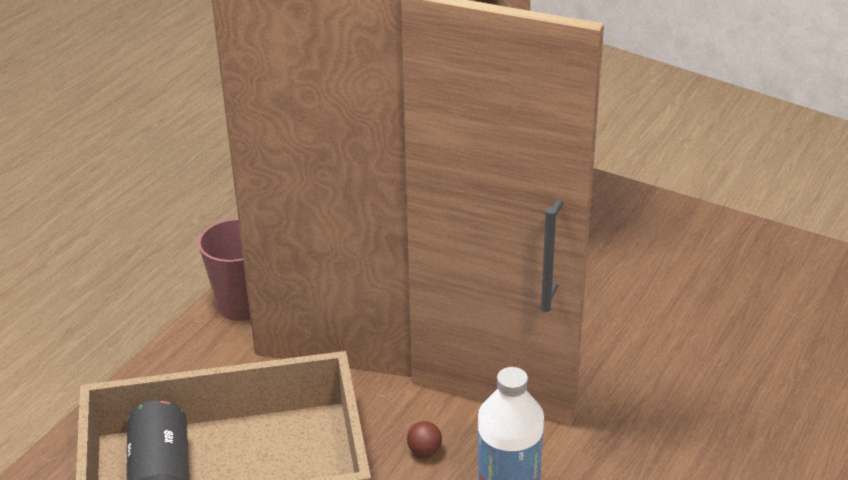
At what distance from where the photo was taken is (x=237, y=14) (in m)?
1.34

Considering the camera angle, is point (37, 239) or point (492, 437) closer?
point (492, 437)

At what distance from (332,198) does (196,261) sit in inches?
73.80

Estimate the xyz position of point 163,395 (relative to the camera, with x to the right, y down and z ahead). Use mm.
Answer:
(-295, 176, 1497)

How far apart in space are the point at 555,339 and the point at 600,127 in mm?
2356

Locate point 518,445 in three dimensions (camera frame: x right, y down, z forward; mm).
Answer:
(96, 209, 1343)

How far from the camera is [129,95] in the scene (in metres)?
3.93

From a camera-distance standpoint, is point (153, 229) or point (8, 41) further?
point (8, 41)

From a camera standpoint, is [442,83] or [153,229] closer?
[442,83]

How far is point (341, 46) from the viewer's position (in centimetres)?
133.9

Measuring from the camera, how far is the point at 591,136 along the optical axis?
128.4cm

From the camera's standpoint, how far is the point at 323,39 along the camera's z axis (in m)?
1.34

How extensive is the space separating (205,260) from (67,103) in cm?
243.5

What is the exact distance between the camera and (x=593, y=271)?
5.746 feet

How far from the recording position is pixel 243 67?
1.38 meters

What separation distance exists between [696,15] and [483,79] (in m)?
2.74

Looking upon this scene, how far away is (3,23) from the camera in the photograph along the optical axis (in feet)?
14.14
